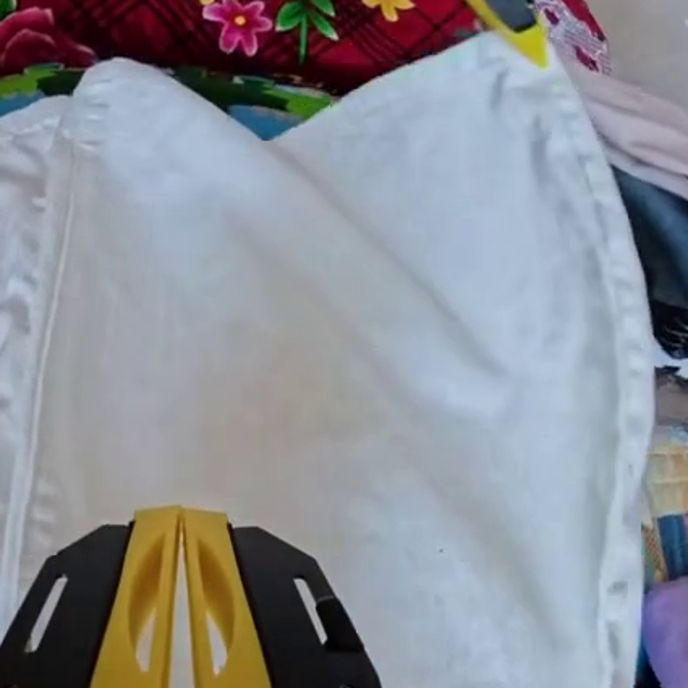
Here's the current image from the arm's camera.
State how much farther from the camera point (x=206, y=332) is than point (x=131, y=411).
about 4.4 centimeters
Is the camera more than 27 centimeters away from point (x=12, y=549)? True or false?
false
What's nearer the camera in this picture, point (x=102, y=433) or point (x=538, y=413)?
point (x=102, y=433)
Measure point (x=102, y=433) to point (x=177, y=352), straight line.
about 6.0 centimeters
From this vantage point, how far off is point (x=0, y=441)?
about 17.2 centimeters
What's the depth to point (x=177, y=352)?
about 23.3 centimeters
I need the actual distance from point (x=12, y=549) to point (x=0, y=441), not the on-screen one.
about 5.5 centimeters
